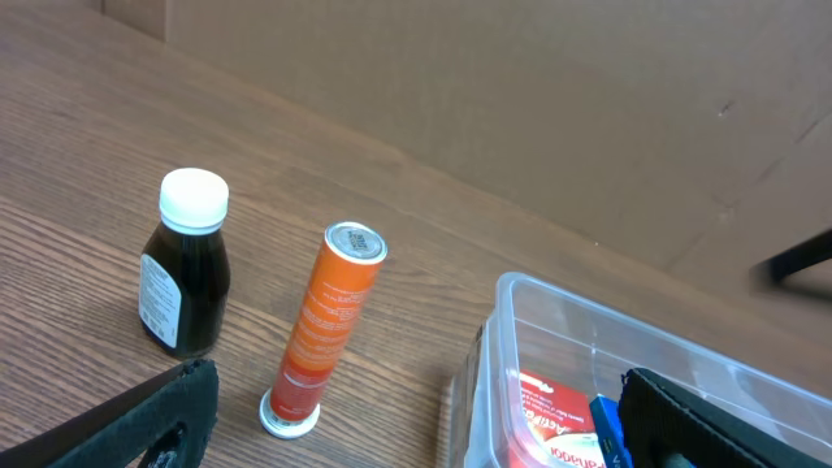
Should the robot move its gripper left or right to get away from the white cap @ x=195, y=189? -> Right
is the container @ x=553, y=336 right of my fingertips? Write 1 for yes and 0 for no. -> 1
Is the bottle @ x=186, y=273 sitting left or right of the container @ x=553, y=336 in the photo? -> Left
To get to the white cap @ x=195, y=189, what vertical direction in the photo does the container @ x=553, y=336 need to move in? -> Up
